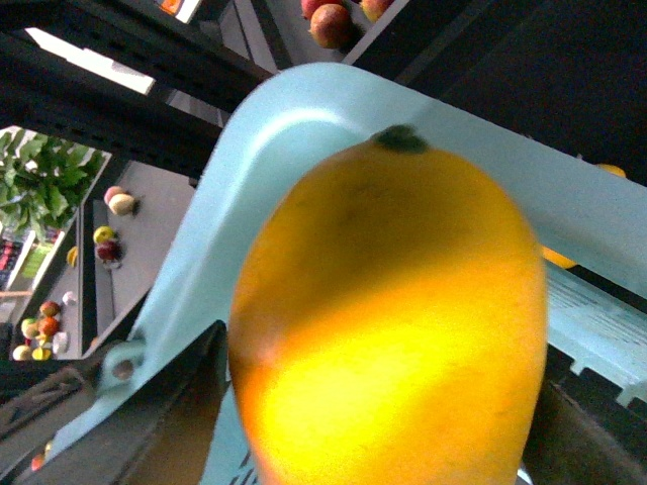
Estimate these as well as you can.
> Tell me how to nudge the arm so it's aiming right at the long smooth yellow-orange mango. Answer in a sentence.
0.2 centimeters to the right and 2.7 centimeters up should do it.
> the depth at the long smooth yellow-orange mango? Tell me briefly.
About 6.4 centimeters from the camera.
